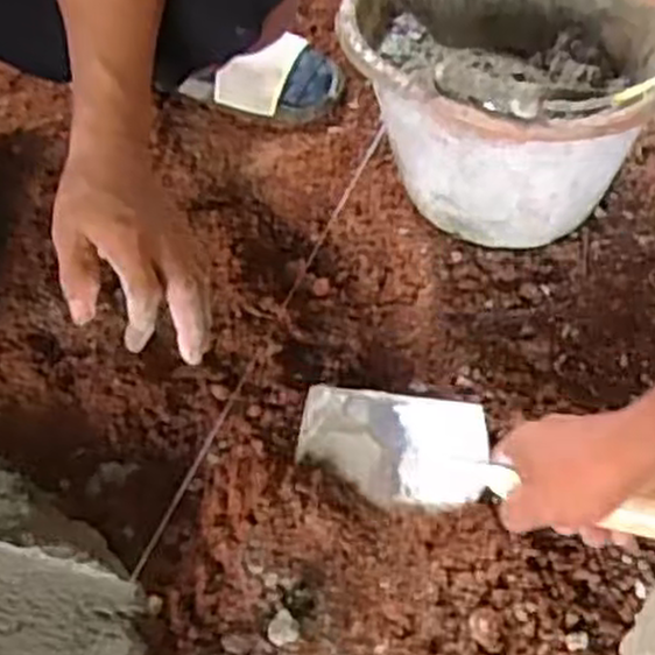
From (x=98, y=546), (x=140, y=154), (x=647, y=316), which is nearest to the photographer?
(x=140, y=154)

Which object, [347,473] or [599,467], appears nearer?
[599,467]

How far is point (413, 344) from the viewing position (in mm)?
756

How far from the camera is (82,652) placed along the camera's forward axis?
23.76 inches

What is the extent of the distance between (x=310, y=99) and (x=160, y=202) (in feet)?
1.286

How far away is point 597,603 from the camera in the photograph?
590 mm

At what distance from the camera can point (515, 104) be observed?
628 millimetres

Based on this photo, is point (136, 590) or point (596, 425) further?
point (136, 590)

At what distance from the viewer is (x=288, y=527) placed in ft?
2.103

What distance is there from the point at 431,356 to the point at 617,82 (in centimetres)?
29.3

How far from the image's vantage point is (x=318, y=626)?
610 mm

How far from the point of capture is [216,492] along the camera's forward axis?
2.274ft

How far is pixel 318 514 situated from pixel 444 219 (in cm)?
30.1

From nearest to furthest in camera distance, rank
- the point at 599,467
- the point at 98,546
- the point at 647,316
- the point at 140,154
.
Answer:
the point at 599,467 < the point at 140,154 < the point at 98,546 < the point at 647,316

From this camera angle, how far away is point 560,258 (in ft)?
2.593

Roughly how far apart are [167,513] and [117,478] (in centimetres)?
5.0

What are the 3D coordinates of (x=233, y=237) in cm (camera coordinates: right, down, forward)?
(-8.7, -8.6, 85.7)

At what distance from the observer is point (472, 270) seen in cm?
79.1

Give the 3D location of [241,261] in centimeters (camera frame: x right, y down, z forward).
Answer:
(-7.8, -6.1, 83.8)

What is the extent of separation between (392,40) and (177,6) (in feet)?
0.667

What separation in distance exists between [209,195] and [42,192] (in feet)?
0.528

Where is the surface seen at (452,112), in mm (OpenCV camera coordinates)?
(93, -159, 654)

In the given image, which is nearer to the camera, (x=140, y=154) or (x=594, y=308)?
(x=140, y=154)
